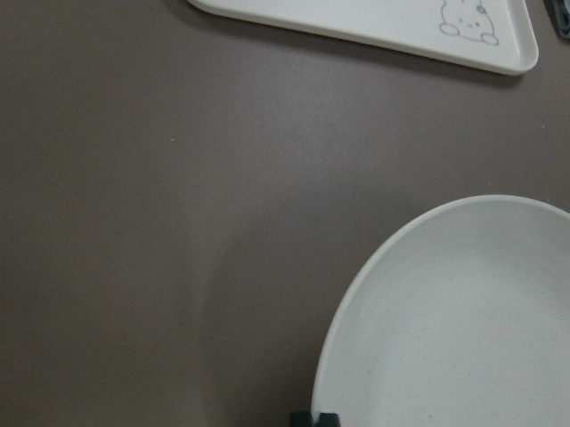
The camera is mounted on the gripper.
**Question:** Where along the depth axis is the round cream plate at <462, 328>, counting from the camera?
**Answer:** ~207 mm

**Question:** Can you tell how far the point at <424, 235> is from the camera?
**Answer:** ~194 mm

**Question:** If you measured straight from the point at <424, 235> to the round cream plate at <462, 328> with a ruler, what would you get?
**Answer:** ~54 mm

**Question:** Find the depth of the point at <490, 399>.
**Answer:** ~205 mm

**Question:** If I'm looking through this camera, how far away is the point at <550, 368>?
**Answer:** ~215 mm

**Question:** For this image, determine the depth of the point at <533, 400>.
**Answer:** ~211 mm

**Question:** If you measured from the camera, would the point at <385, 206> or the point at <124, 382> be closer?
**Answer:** the point at <124, 382>

